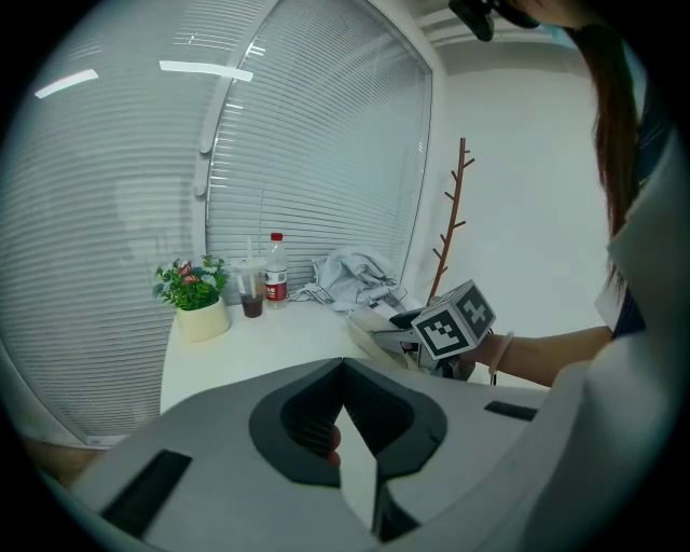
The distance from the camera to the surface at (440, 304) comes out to 18 cm.
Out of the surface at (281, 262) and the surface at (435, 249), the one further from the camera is the surface at (435, 249).
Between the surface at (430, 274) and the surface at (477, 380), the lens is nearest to the surface at (477, 380).
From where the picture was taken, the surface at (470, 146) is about 71 cm away.
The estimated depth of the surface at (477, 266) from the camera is 87 cm.
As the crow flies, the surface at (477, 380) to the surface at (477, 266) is 84 cm.
